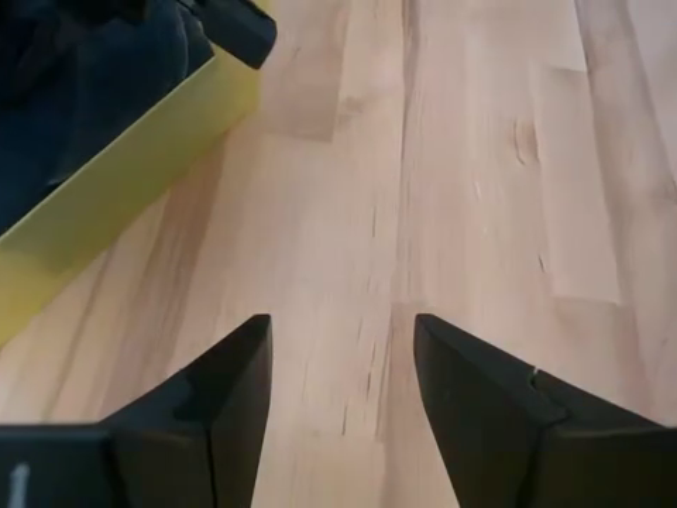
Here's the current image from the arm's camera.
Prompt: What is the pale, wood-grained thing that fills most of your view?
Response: a wooden tabletop

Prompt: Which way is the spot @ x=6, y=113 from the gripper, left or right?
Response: Left

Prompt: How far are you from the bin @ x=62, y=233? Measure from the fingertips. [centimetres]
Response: 16.9 centimeters

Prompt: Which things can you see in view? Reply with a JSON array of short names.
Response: ["wooden surface", "yellow-sided container", "dark blue fabric", "black cylindrical object", "black gripper fingers"]

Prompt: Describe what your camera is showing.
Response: Two black gripper fingers are over a light wooden surface, with a yellow-sided container holding dark fabric and a black cylindrical object at the upper left.

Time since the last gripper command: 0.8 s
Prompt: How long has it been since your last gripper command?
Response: 0.8 s

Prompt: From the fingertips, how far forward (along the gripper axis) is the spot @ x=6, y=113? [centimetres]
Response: 10.7 centimeters

